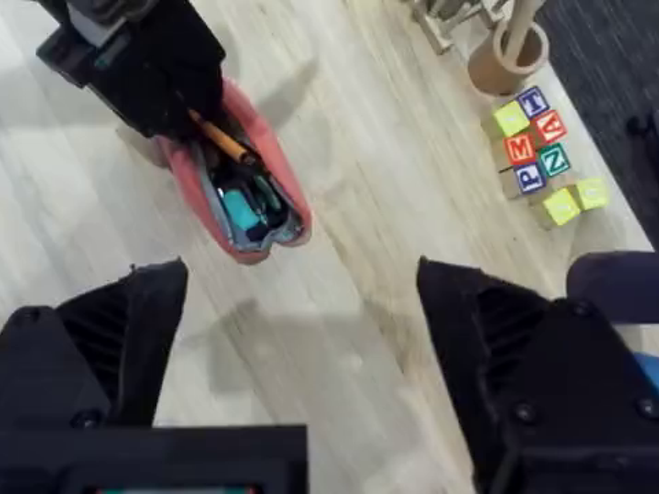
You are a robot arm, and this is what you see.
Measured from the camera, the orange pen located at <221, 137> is 419 millimeters away.
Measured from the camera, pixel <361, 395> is 510 millimeters away.
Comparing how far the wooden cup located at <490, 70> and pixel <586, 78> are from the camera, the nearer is the wooden cup located at <490, 70>.
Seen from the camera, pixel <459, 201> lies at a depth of 542 millimeters.
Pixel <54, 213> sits 473 millimeters from the camera.
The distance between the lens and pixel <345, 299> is 514 millimeters.
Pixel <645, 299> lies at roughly 466 millimeters from the camera.
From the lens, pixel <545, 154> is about 528 millimeters away.
